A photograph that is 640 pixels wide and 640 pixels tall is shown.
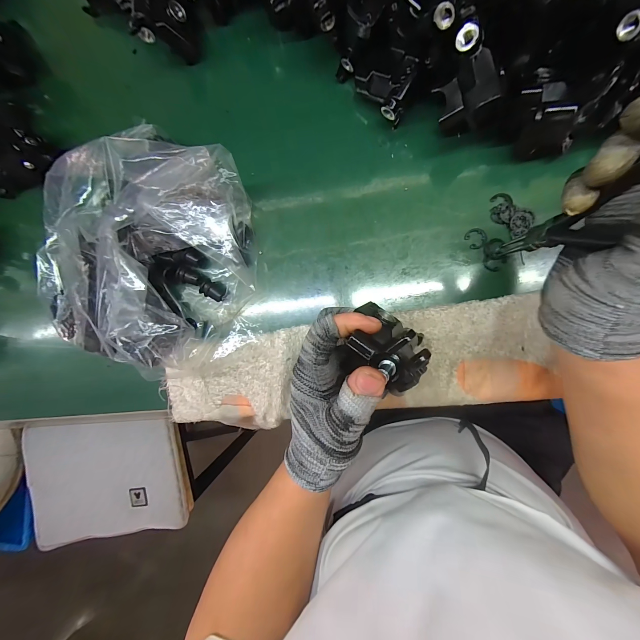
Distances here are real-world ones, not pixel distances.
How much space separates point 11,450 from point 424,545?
1135 mm

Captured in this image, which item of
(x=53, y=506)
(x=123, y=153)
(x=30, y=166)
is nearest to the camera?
(x=123, y=153)

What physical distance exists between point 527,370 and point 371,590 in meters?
0.216

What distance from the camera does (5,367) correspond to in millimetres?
431

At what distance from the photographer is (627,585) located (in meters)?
0.173

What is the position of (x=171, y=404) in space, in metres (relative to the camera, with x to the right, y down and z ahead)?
(-0.160, 0.091, 0.304)

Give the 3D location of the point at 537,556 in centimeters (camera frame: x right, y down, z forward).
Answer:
(14.5, 15.8, 18.8)

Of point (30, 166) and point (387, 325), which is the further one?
point (30, 166)

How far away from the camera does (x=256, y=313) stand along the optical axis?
30.1cm

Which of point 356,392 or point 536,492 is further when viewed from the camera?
point 536,492

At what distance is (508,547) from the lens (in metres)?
0.193

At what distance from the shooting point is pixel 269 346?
0.948 ft

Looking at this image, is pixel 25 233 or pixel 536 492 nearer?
pixel 536 492

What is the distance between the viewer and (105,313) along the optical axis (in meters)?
0.247

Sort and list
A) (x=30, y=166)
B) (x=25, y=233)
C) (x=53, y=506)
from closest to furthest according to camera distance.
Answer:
(x=30, y=166), (x=25, y=233), (x=53, y=506)

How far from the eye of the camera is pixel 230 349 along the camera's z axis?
0.292 meters

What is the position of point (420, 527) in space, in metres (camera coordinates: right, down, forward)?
(0.077, 0.160, 0.218)

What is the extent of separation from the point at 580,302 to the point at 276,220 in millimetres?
256

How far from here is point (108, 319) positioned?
248 millimetres

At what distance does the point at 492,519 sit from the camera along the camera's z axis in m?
0.217

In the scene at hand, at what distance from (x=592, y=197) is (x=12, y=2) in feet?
2.330

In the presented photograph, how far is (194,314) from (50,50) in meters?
0.499

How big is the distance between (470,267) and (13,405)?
0.714 m
